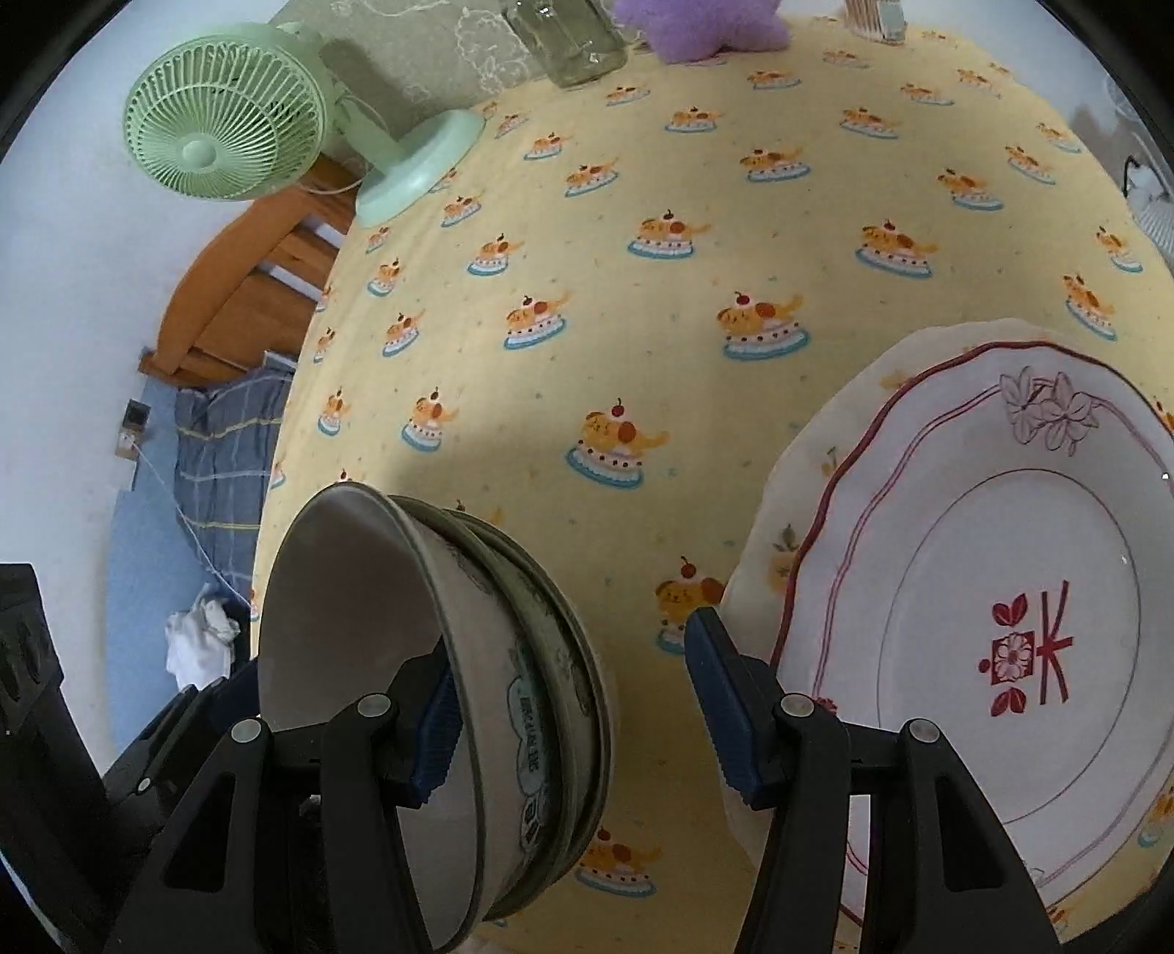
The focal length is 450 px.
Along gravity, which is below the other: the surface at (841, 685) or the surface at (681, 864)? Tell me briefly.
The surface at (681, 864) is lower.
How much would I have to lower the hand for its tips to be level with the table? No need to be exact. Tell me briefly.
The drop is 4 centimetres.
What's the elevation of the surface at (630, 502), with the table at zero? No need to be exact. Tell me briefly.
Its height is 0 centimetres.
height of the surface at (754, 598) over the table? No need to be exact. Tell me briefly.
It's 4 centimetres up.
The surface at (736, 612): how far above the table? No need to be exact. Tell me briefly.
Its height is 4 centimetres.
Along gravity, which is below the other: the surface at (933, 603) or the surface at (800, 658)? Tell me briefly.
It's the surface at (933, 603).
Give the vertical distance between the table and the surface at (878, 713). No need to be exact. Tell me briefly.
Its height is 3 centimetres.
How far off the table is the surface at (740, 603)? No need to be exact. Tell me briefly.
It's 4 centimetres up.
